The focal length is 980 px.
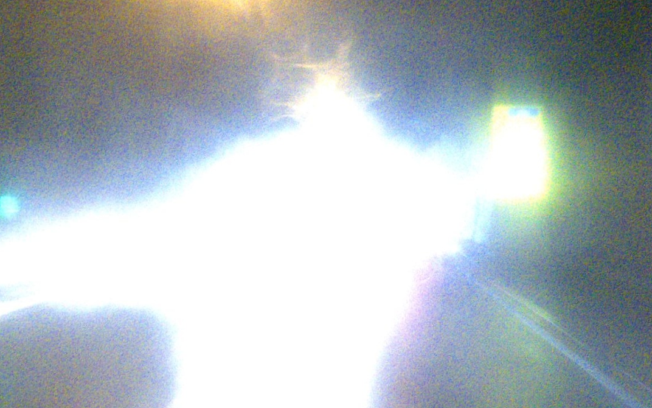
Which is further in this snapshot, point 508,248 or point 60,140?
point 508,248

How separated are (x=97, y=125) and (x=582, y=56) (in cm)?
1672

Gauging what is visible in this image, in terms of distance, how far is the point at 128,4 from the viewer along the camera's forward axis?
16.7 metres

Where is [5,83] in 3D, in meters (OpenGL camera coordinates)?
(-5.53, 1.99, -17.52)

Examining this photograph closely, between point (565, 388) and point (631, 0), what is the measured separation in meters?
12.4

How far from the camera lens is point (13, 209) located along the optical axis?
18.0m

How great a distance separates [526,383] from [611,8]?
1222 cm

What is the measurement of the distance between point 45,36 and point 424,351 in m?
18.7

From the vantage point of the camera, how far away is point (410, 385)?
107 ft

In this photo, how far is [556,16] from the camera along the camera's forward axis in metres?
32.2

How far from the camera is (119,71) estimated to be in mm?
23398

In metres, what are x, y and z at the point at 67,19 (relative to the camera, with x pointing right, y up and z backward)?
(-4.77, 3.25, -18.66)

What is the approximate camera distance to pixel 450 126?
108 ft

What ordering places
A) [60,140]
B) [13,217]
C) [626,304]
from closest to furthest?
[13,217]
[60,140]
[626,304]

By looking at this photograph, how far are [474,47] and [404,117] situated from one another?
3.26 metres

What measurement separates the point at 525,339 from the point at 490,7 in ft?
35.1

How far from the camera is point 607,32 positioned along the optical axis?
31866 mm

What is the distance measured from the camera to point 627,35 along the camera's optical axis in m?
31.7

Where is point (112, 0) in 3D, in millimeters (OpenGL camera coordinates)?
(-3524, 3214, -16583)

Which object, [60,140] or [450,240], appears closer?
[60,140]

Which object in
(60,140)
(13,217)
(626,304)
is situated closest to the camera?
(13,217)

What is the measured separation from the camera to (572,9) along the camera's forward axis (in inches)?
1262

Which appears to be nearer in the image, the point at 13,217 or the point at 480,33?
the point at 13,217
